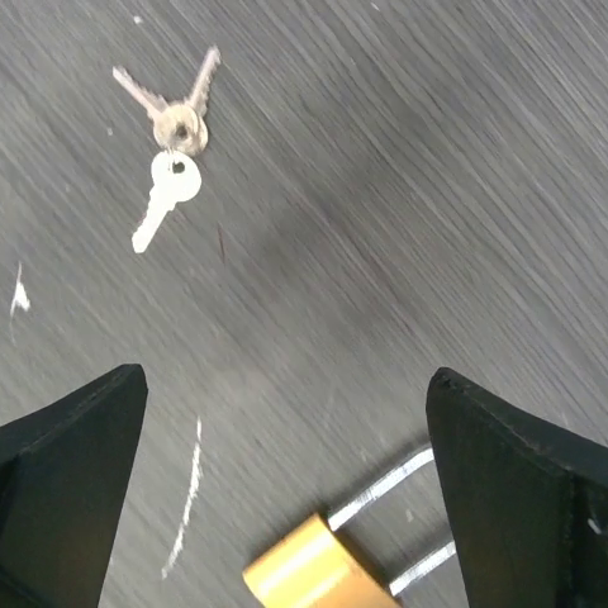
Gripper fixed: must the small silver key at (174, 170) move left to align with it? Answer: No
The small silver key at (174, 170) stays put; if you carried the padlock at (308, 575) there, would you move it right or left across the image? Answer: Left
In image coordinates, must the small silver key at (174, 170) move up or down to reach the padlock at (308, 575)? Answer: Down
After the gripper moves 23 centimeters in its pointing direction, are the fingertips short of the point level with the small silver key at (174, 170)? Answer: No
